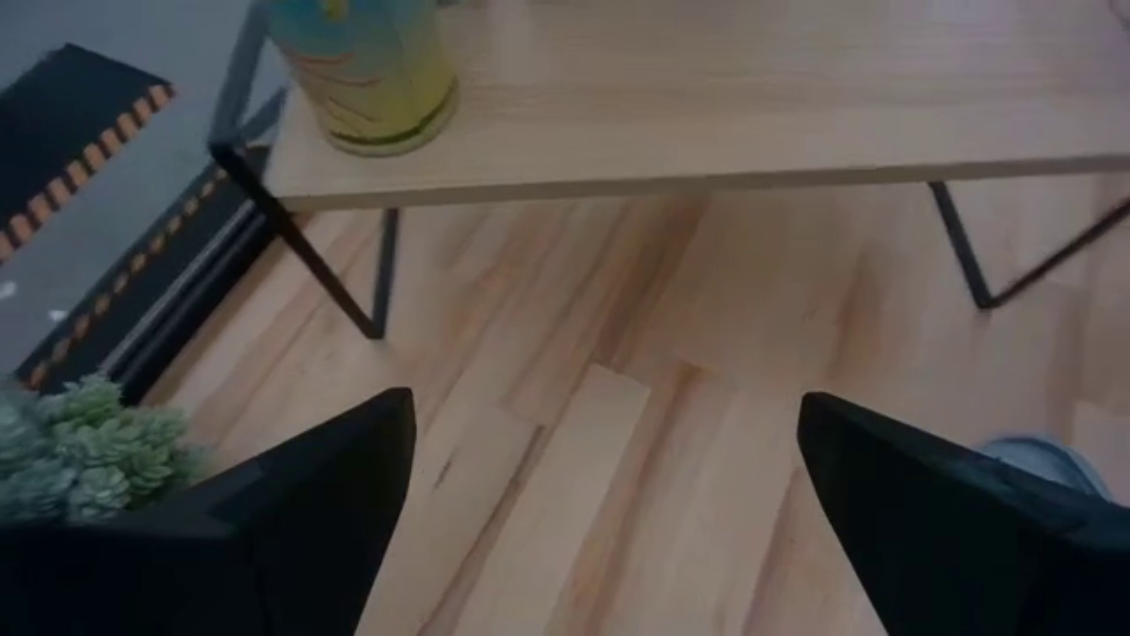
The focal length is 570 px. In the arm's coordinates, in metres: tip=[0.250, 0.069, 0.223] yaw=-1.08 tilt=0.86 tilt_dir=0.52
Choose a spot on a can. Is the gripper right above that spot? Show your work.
Can: pixel (359, 45)
Where the gripper would land: (607, 567)
Gap right in the image ≈ -0.087 m
Gap up in the image ≈ 0.153 m
Image right, in the arm's axes = (cos(yaw), sin(yaw)) = (cos(-1.08), sin(-1.08)) = (0.471, -0.882)
Image up, in the arm's axes = (-sin(yaw), cos(yaw)) = (0.882, 0.471)
Move = gap right × image right + gap up × image up = -0.087 × (0.471, -0.882) + 0.153 × (0.882, 0.471) = (0.094, 0.149) m
New position = tip + move = (0.250, 0.069) + (0.094, 0.149) = (0.344, 0.218) m
Length of the move = √(0.094² + 0.149²) = 0.176 m
Lined up (within 0.02 m)? 0.176 ≥ 0.02, so no
